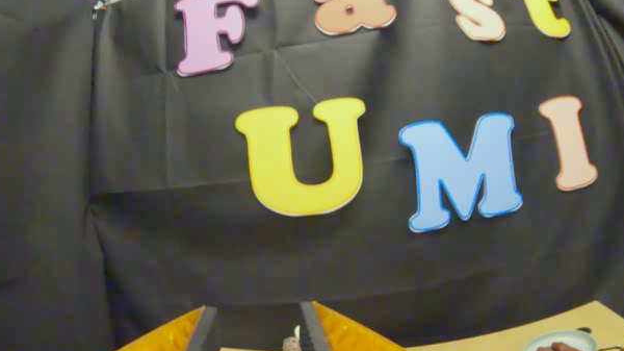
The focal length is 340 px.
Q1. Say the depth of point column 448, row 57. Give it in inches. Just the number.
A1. 34.7

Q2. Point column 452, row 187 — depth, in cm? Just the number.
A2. 85.9

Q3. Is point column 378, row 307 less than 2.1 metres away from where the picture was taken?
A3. yes

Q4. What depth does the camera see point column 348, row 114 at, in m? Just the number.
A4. 0.908

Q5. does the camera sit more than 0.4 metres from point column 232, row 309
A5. yes

